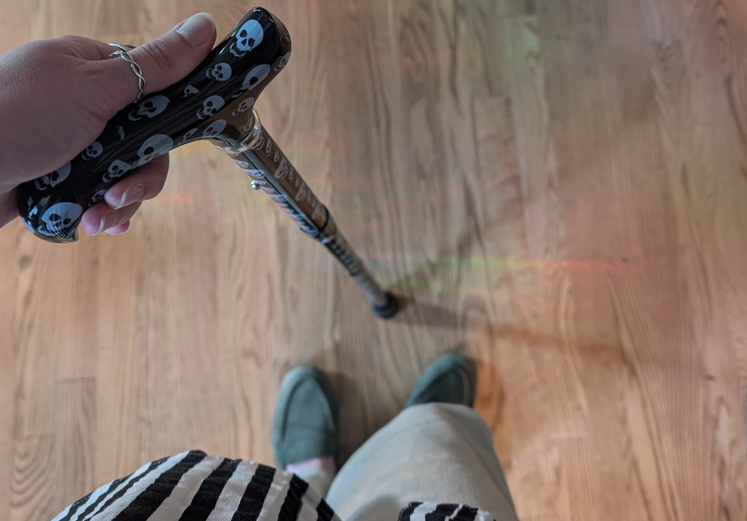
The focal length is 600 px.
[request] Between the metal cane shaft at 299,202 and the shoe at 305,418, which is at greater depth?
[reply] shoe
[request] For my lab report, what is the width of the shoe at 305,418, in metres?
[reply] 0.096
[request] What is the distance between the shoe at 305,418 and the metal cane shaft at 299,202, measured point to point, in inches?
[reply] 17.0
